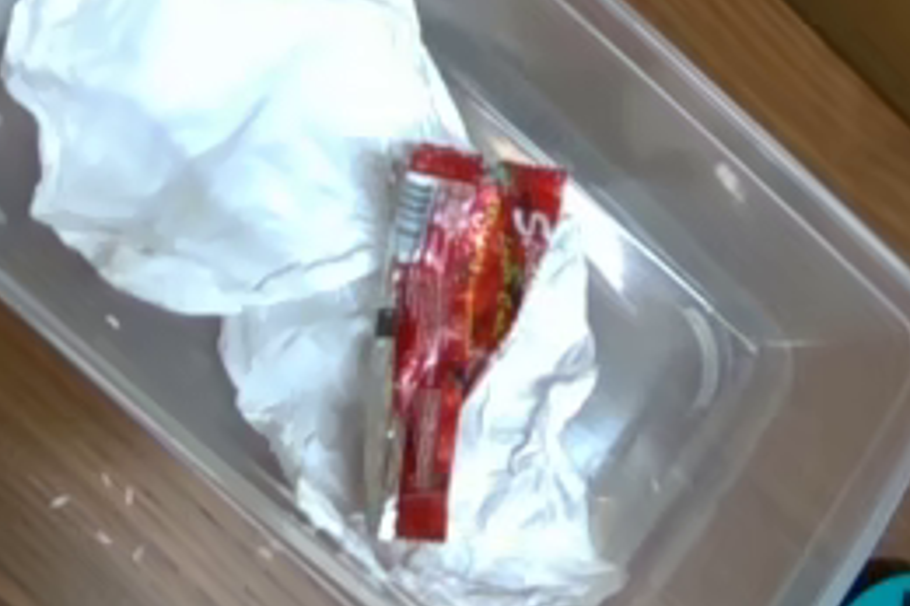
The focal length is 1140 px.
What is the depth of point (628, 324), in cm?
44.7
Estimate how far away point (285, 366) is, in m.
0.40
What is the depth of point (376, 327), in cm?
39.5
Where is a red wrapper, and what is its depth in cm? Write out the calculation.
Position in the image: (442, 334)
Endpoints: (435, 542), (485, 156)
Size in pixels = sqrt((485 - 435)^2 + (542 - 156)^2) = 389 px
True size: about 13.4 cm
Depth = focal length * true size / size in pixels = 1140 * 13.4 / 389 = 39.3 cm
